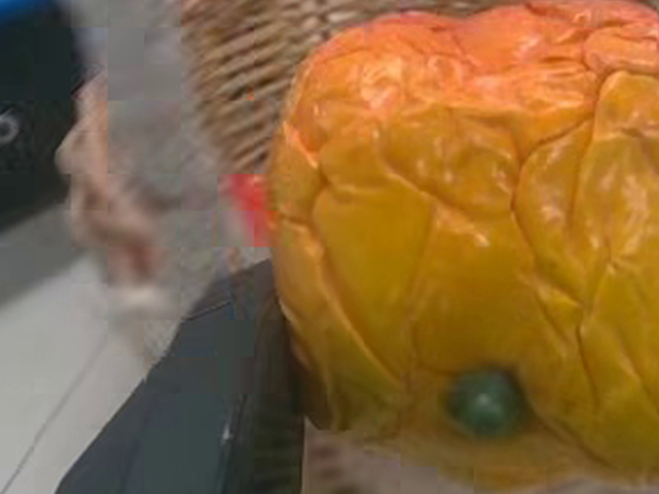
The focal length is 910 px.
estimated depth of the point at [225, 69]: 32.6 centimeters
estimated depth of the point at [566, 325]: 7.5 centimeters
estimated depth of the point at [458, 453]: 8.3 centimeters
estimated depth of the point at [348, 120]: 8.2 centimeters
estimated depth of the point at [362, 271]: 7.9 centimeters
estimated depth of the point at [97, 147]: 25.2 centimeters
